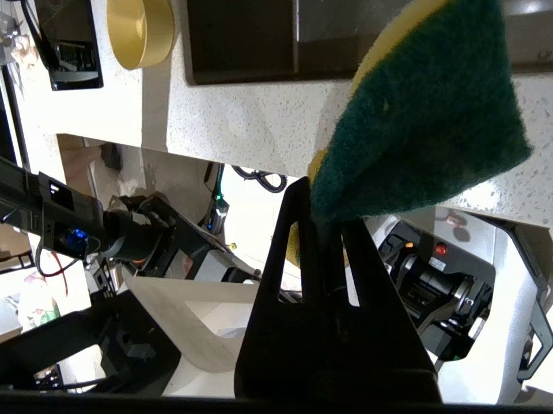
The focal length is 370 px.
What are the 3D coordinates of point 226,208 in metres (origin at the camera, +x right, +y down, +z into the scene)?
(-0.263, 0.008, 1.937)

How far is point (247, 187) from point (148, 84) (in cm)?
119.9

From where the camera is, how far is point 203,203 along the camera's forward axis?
81.03 inches

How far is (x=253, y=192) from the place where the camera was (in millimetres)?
1780

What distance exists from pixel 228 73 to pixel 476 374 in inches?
37.50

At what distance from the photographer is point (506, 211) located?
26.6cm

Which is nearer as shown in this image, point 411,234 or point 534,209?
point 534,209

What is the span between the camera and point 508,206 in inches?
10.37

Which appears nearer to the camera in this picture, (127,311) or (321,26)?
(127,311)

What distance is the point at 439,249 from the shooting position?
3.070 feet

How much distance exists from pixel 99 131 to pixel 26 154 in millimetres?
644

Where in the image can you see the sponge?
(424,121)

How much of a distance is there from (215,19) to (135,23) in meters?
0.145

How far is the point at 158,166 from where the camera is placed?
237.1 centimetres

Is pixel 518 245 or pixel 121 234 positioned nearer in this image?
pixel 121 234

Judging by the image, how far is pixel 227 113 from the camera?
47.2cm

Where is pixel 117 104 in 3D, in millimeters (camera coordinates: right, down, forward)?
(-306, -197, 714)

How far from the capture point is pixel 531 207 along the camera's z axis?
0.830 feet
